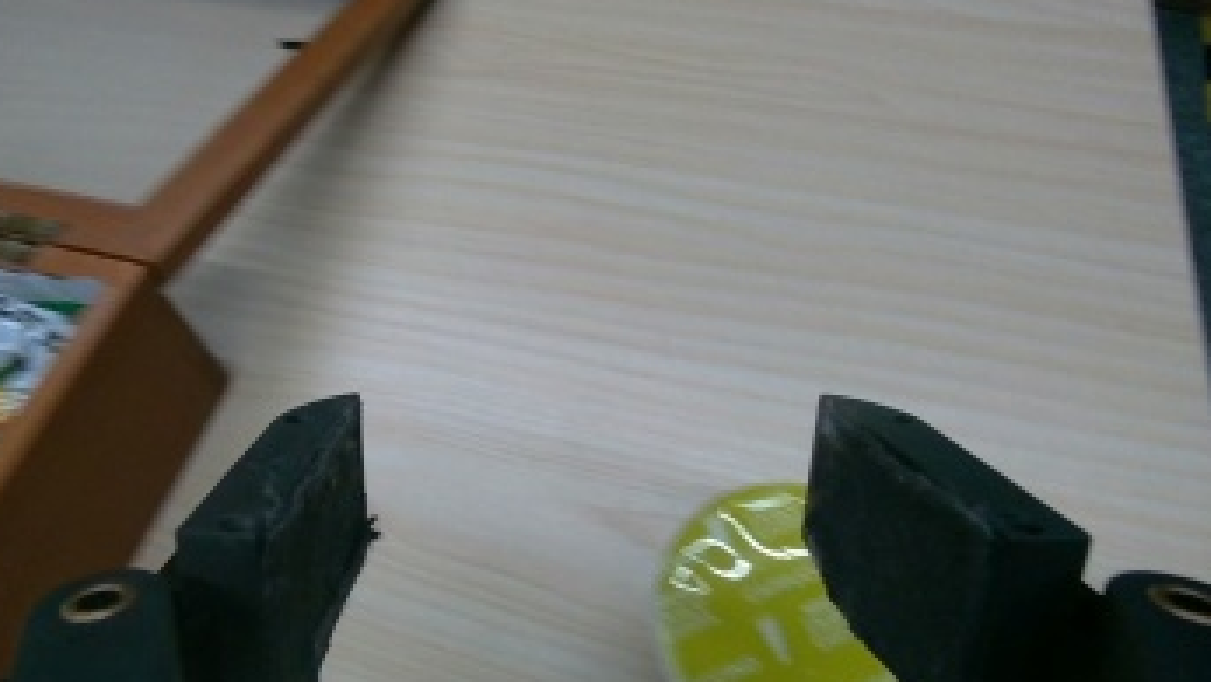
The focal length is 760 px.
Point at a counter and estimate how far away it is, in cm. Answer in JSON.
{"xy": [757, 201], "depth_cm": 23.8}
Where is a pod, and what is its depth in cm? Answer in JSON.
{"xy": [771, 634], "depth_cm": 13.7}
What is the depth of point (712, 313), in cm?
21.9
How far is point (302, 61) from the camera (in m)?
0.24
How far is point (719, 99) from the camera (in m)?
0.26
